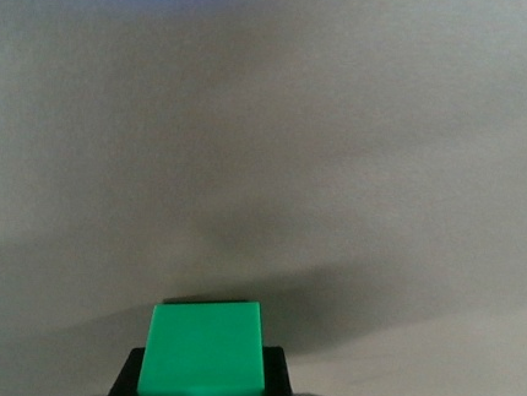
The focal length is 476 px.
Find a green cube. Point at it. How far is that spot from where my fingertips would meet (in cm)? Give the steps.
Where the fingertips would meet: pixel (207, 371), depth ≈ 16.4 cm
Green cube: pixel (203, 382), depth ≈ 13.0 cm
Forward = object depth - fingertip depth = 13.0 - 16.4 = -3.4 cm
Right of the fingertips ≈ 0.1 cm
Down from the fingertips ≈ -0.9 cm
Distance = √(forward² + right² + down²) = √((-3.4)² + 0.1² + (-0.9)²) = 3.5 cm
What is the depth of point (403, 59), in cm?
12.5
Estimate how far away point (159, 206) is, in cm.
14.6
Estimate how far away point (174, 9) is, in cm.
12.0
